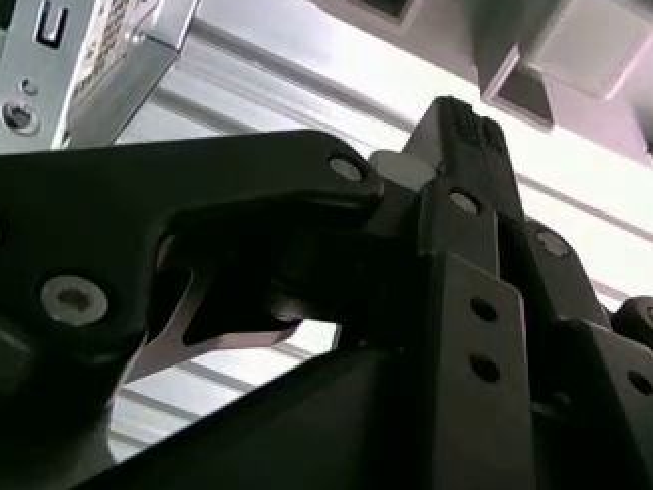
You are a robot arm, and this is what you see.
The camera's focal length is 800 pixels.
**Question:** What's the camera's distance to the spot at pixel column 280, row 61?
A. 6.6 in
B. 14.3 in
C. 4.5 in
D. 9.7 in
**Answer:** B

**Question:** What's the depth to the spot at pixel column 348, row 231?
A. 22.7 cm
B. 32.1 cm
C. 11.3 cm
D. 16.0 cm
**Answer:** C

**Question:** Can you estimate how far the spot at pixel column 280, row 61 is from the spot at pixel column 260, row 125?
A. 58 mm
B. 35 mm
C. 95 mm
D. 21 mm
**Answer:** B

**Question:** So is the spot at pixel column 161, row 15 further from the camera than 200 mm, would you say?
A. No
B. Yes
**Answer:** B

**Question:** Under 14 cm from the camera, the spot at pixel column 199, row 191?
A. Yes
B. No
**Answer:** A

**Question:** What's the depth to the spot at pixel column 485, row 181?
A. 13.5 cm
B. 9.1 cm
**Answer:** A

